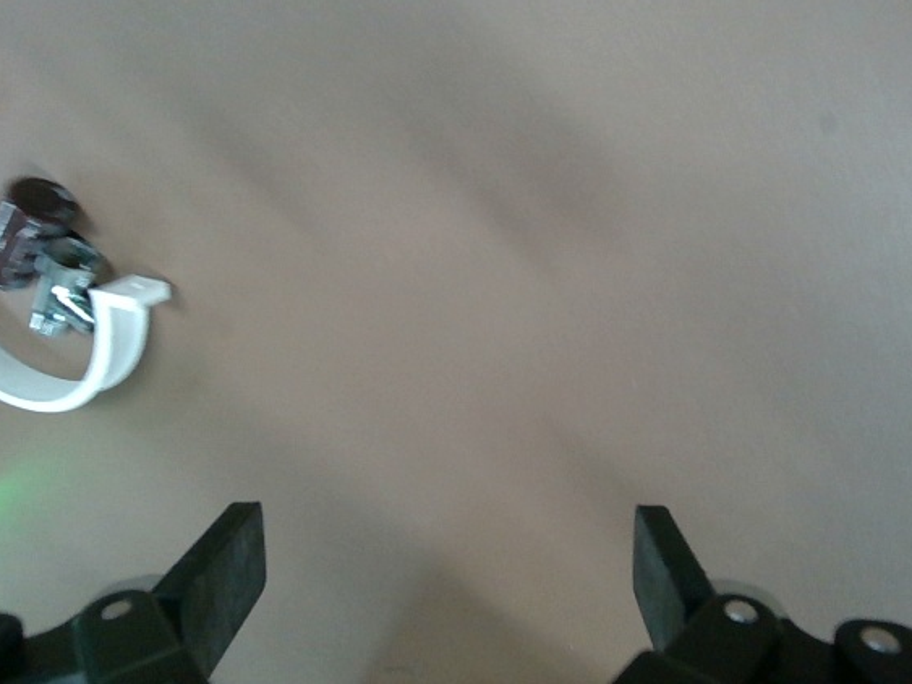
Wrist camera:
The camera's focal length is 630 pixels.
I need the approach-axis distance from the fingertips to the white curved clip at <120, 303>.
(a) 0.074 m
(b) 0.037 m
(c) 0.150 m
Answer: c
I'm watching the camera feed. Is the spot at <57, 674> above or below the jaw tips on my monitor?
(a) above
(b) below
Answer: b
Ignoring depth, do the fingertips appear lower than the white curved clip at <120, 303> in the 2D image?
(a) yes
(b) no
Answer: a
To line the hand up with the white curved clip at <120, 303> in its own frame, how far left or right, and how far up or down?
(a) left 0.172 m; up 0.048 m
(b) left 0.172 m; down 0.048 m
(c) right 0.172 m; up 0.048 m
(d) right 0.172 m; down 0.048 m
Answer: a
